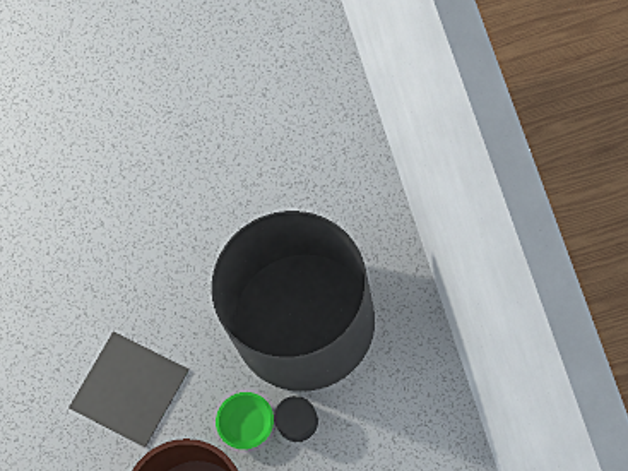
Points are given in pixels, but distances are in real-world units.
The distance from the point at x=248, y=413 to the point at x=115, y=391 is 12.5cm.
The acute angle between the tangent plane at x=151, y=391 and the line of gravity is 90°.
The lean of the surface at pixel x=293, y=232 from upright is 0°.
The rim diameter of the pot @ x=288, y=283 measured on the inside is 12.7cm.
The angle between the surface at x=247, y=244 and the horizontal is 90°.
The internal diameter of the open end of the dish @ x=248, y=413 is 4.6cm.
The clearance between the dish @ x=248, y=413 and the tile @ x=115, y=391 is 4.7cm.
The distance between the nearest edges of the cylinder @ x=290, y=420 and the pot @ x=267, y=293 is 0.9cm.
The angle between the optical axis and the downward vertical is 22°.
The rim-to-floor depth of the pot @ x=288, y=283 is 10.3cm.
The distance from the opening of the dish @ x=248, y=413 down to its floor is 1.0cm.
